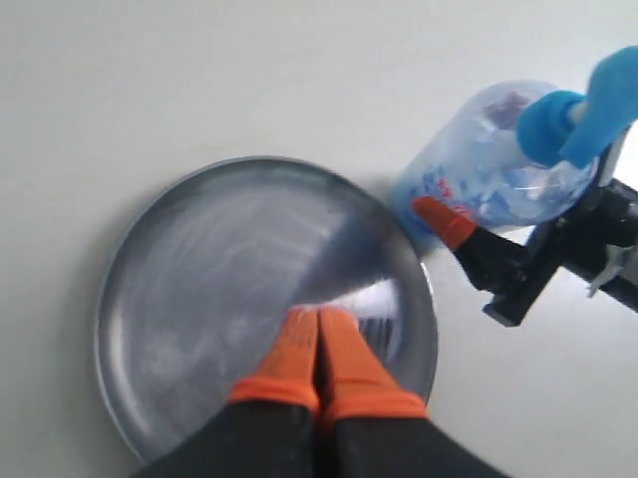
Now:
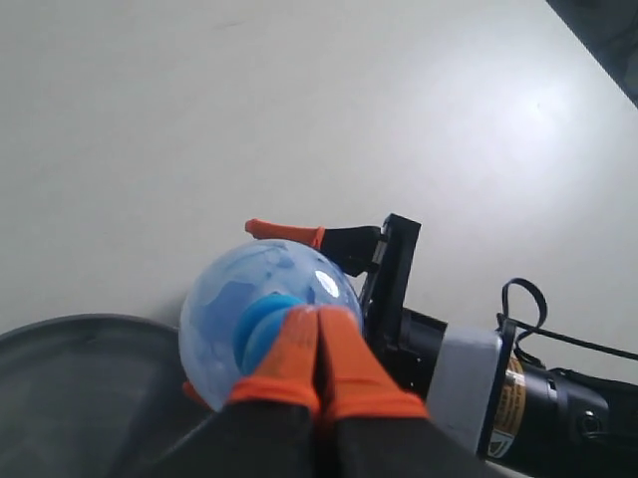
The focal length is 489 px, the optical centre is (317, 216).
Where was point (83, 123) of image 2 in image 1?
[317, 30]
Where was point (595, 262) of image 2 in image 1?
out of view
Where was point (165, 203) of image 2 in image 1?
[368, 105]
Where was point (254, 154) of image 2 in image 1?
[441, 89]
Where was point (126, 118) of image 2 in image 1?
[348, 34]
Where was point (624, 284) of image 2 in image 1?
out of view
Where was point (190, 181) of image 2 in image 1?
[389, 95]
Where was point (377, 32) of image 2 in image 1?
[555, 21]
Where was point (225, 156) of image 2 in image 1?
[418, 84]
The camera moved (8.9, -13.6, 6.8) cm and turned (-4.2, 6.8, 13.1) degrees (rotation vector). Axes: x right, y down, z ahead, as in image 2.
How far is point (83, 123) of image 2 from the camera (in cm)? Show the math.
In image 1: (317, 30)
Lens distortion: small
With the camera's turn undone = (317, 30) rotated by (4.2, -6.8, -13.1) degrees = (210, -3)
Shift in x = 210 - 83 = 127 px
Pixels from centre = 210 - 317 = -107 px
Depth = (focal length * move right - pixels from centre * move ahead) / shift = (489 * 8.9 - (-107) * 6.8) / 127 = (4352.1 - (-727.6)) / 127 = 5079.7 / 127 = 40.0 cm
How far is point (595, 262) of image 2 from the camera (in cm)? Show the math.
In image 1: out of view, so can't triangulate
Depth ≈ 56.0 cm
